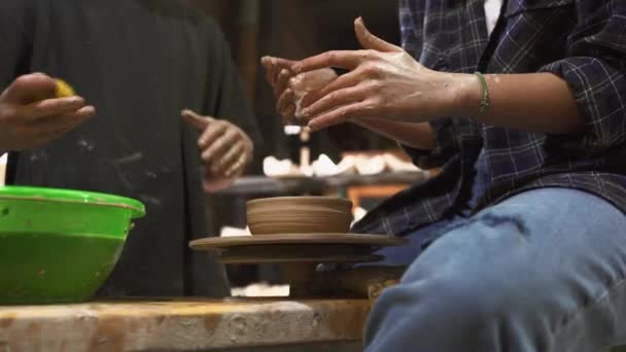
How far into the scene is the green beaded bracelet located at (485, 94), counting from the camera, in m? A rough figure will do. 1.4
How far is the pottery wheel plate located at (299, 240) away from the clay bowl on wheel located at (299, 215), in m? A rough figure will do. 0.1
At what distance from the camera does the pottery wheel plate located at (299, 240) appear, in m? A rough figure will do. 1.4
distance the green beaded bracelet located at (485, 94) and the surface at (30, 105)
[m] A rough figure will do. 0.7
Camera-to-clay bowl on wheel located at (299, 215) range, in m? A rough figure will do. 1.5
